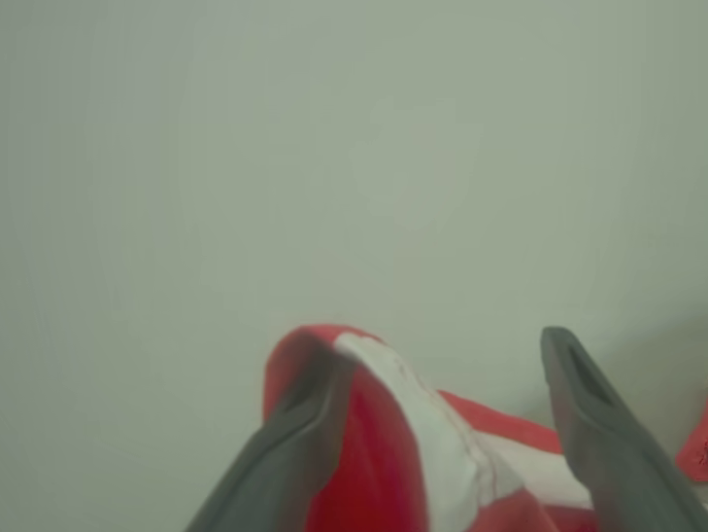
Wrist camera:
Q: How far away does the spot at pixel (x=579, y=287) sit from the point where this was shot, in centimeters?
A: 77.7 centimeters.
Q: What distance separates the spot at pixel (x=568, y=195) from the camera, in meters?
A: 0.724 meters.
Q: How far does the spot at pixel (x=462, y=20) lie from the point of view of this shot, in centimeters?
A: 59.5 centimeters.
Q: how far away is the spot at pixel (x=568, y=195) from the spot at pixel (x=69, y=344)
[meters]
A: 0.678 meters.
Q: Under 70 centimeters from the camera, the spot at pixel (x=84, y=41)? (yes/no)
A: Yes.
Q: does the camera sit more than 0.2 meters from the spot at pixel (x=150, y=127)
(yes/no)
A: Yes.
